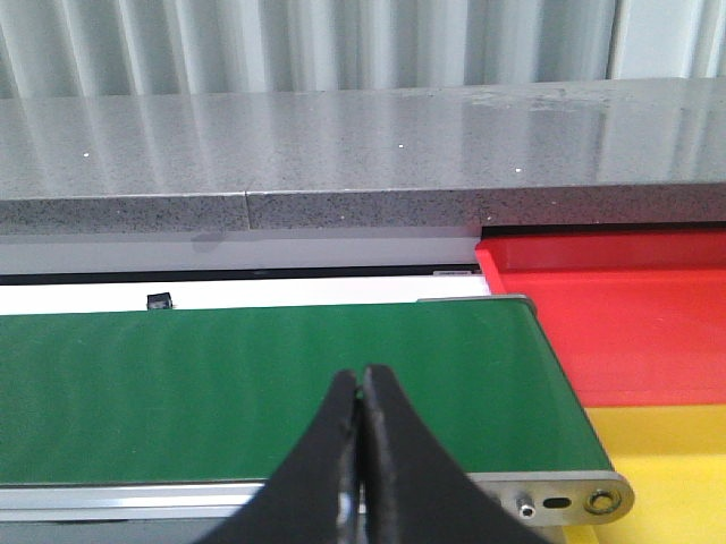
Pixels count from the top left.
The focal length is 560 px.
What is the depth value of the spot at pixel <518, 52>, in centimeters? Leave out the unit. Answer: 104.9
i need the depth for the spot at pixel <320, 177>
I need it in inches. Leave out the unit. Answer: 22.1
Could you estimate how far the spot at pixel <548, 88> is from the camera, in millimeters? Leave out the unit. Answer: 988
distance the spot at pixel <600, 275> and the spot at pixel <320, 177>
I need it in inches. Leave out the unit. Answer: 11.4
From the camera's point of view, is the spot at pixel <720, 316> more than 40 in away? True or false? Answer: False
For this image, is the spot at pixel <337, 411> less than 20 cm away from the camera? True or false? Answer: True
